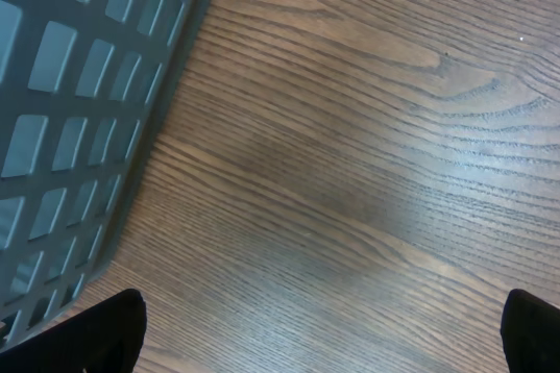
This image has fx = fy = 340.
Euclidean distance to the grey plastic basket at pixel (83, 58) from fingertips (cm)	14.1
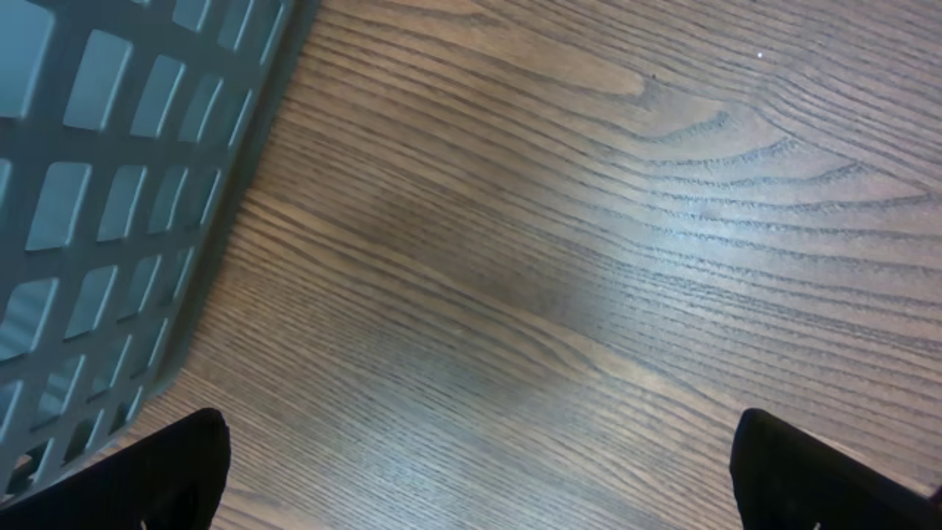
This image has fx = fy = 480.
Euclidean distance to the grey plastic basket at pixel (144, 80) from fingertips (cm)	14.2
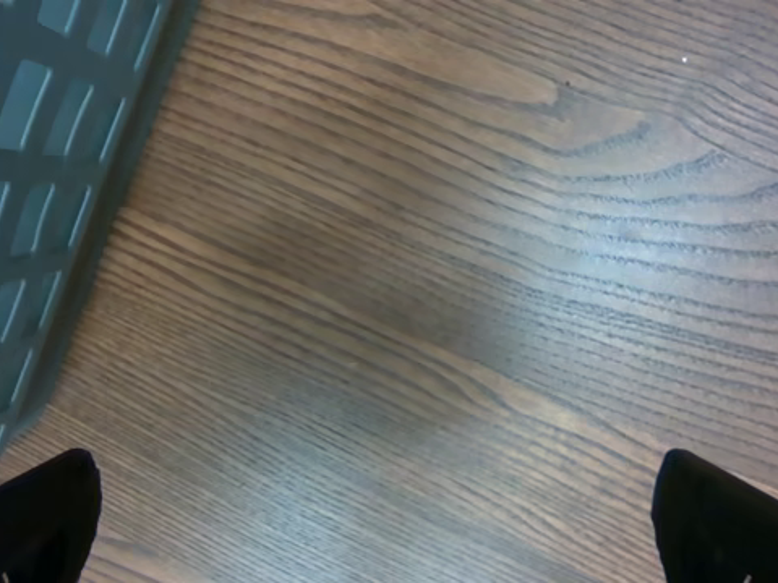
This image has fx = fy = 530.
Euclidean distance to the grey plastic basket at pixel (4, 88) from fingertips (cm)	14.2
